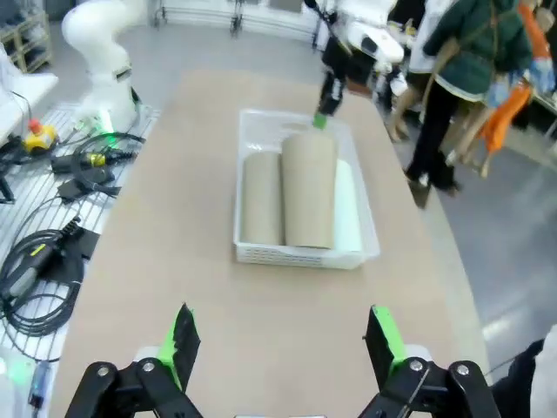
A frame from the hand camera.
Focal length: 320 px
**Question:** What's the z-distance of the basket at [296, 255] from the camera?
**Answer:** 45 centimetres.

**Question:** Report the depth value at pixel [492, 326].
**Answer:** 153 centimetres.

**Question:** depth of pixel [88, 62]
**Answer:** 61 centimetres.

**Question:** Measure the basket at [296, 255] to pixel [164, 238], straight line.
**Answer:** 21 centimetres.

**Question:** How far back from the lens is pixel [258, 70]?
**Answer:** 278 centimetres.

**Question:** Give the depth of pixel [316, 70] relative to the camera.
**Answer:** 303 centimetres.

